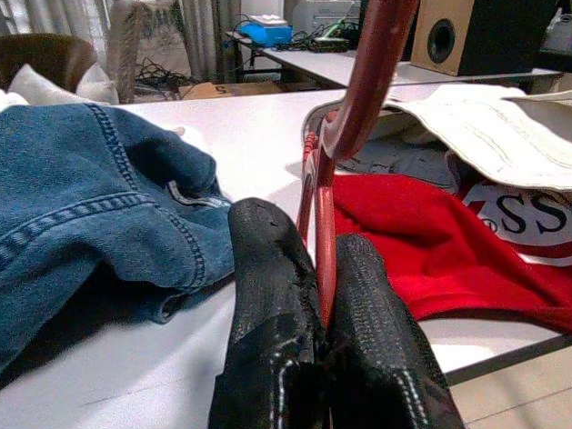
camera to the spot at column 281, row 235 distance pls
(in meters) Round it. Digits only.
0.08
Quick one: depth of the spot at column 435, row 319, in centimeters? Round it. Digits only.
24
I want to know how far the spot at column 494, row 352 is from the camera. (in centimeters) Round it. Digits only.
23
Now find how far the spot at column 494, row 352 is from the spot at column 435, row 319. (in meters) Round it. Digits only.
0.04
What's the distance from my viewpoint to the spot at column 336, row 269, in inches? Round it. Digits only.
3
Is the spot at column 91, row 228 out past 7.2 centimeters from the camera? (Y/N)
Y.
